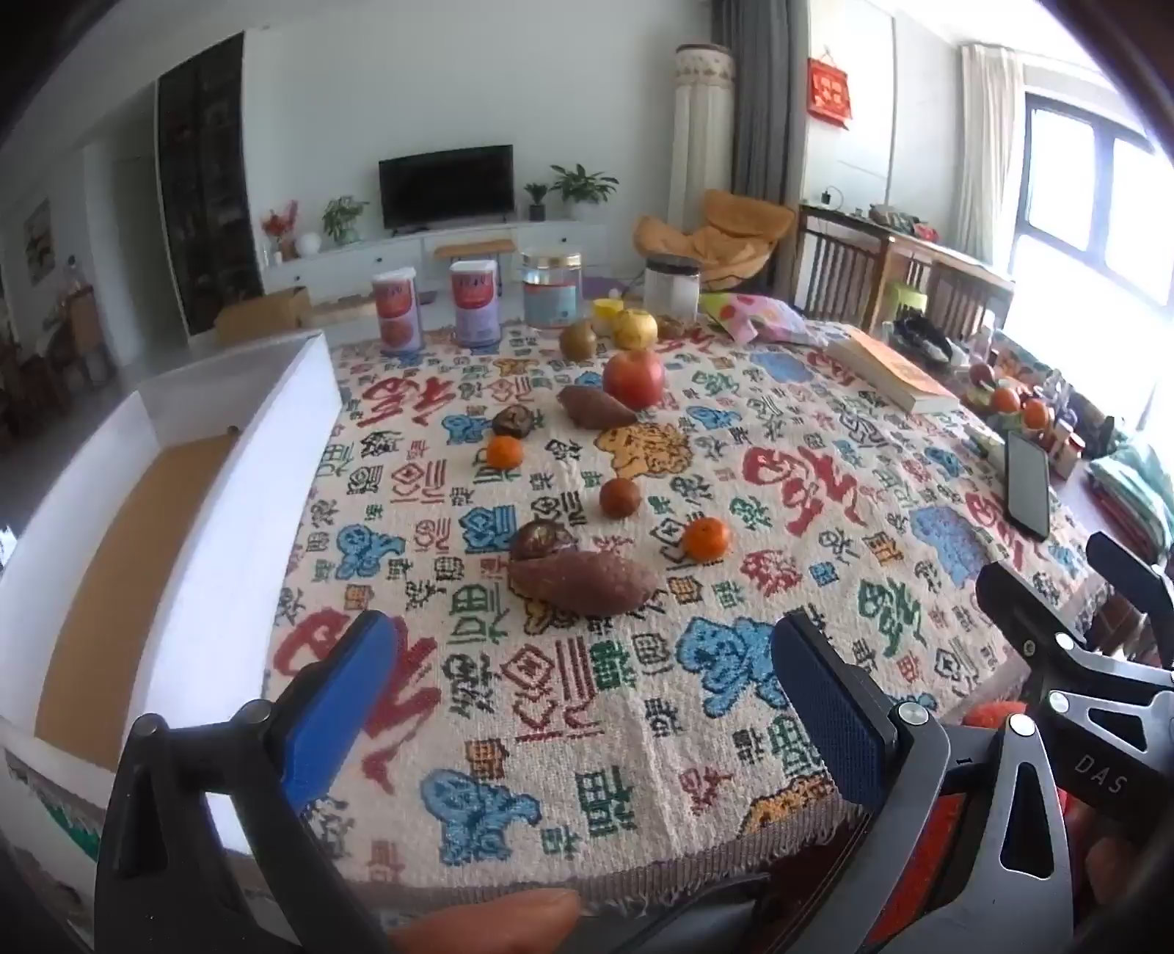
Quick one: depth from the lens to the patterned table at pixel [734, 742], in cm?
Looks like 21.3 cm.
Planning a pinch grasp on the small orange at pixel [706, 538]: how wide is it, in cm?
The small orange at pixel [706, 538]: about 3.7 cm.
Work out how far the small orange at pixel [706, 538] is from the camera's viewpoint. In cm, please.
That's 30.9 cm.
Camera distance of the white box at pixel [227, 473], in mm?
232 mm.
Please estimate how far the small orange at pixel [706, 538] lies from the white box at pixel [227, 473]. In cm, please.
That's roughly 33.4 cm.
